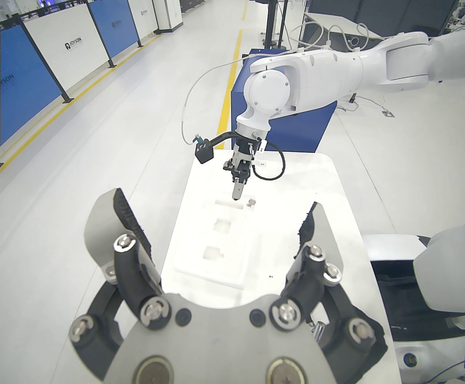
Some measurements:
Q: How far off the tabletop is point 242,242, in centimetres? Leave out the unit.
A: 3.0
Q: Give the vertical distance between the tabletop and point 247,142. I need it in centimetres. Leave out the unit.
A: 27.6
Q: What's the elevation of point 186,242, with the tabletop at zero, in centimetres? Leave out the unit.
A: 2.3
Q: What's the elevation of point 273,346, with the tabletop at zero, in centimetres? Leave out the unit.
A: 44.3
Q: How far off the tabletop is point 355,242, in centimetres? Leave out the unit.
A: 0.0
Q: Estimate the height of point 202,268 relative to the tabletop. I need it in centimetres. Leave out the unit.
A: 2.9
